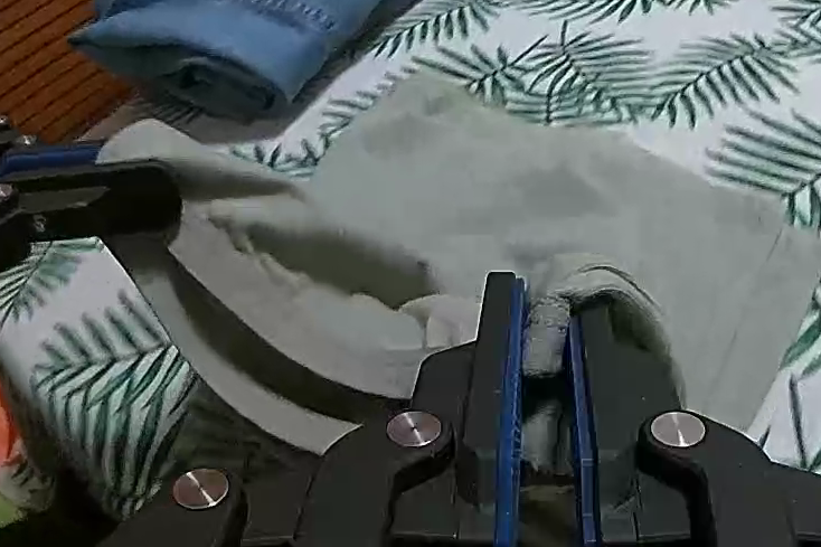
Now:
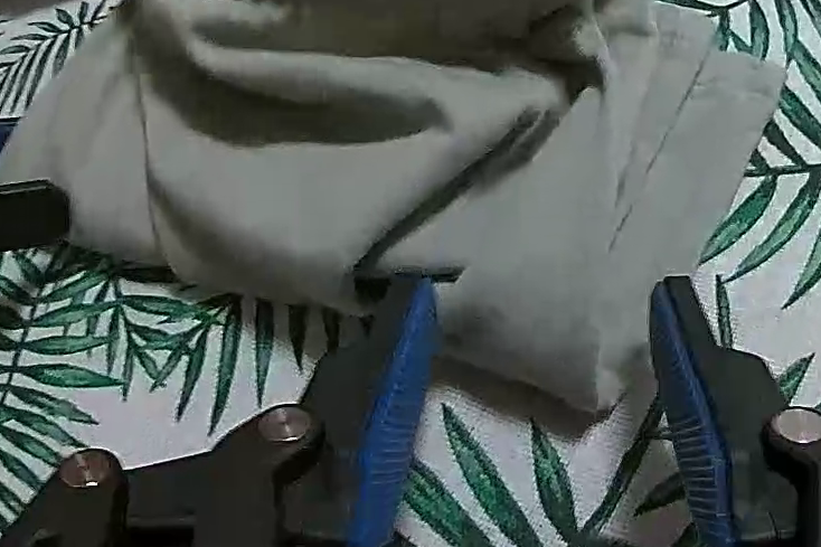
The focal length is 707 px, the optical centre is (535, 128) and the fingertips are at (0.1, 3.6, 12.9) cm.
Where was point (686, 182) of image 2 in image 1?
[769, 317]
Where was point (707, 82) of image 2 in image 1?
[779, 247]
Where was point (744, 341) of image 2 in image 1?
[808, 417]
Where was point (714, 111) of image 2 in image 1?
[786, 269]
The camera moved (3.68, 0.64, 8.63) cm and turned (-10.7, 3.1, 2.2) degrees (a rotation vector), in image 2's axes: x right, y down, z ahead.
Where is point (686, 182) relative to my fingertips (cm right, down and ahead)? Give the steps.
Match in image 1: (769, 317)
Lens distortion: too large to triangulate
Estimated depth ≈ 17.1 cm
Right of the camera = (x - centre x) * depth / focal length = (686 - 535) * 17.1 / 707 = 3.7 cm
Down from the camera = (y - centre y) * depth / focal length = (182 - 128) * 17.1 / 707 = 1.3 cm
From the fingertips = (right, down, depth) - fingertips = (3.7, 1.3, 17.1) - (0.1, 3.6, 12.9) = (3.6, -2.3, 4.2) cm
Would the fingertips close on that exact spot? no
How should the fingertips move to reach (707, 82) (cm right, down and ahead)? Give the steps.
Match in image 1: (779, 247)
Lens distortion: too large to triangulate
Estimated depth ≈ 19.0 cm
Right of the camera = (x - centre x) * depth / focal length = (707 - 535) * 19.0 / 707 = 4.6 cm
Down from the camera = (y - centre y) * depth / focal length = (82 - 128) * 19.0 / 707 = -1.2 cm
From the fingertips = (right, down, depth) - fingertips = (4.6, -1.2, 19.0) - (0.1, 3.6, 12.9) = (4.5, -4.8, 6.1) cm
Would the fingertips close on that exact spot? no
